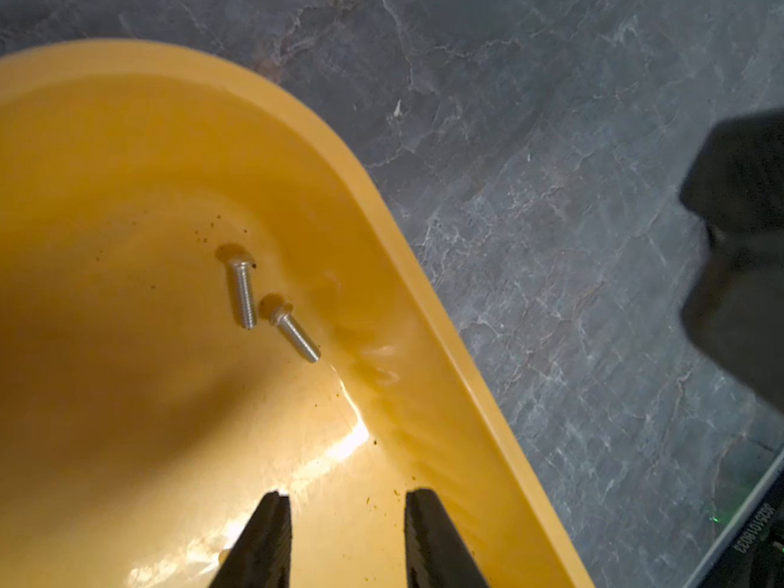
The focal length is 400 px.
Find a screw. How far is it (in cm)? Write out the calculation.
Location: (283, 320)
Edges: (277, 307), (310, 362)
Size in pixels = √((310 - 277)² + (362 - 307)²) = 64 px
Real size ≈ 2.3 cm
Depth = focal length · real size / size in pixels = 400 · 2.3 / 64 = 14.4 cm
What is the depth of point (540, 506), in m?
0.12
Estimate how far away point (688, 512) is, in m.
0.24
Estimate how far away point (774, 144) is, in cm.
7.5
